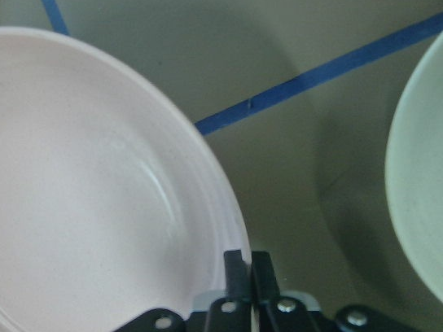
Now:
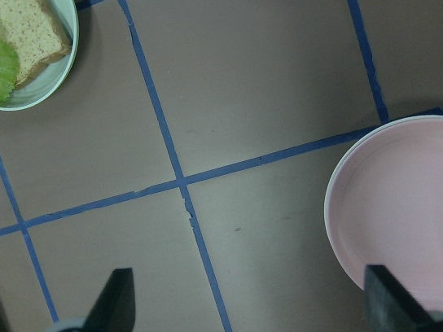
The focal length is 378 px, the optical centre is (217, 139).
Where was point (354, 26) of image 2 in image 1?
out of view
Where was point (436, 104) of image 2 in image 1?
out of view
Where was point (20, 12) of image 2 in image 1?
out of view
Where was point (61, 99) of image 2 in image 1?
out of view
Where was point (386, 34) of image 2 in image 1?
out of view
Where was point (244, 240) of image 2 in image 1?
hidden
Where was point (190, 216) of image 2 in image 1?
hidden
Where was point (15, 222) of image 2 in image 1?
out of view
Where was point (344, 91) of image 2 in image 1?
out of view
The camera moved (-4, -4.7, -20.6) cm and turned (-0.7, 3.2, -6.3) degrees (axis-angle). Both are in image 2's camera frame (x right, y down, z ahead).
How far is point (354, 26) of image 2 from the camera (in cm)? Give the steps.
In image 1: out of view, so can't triangulate
Depth by eye ≈ 39.7 cm
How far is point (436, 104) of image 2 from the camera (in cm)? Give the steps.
In image 1: out of view, so can't triangulate
Depth by eye ≈ 39.1 cm
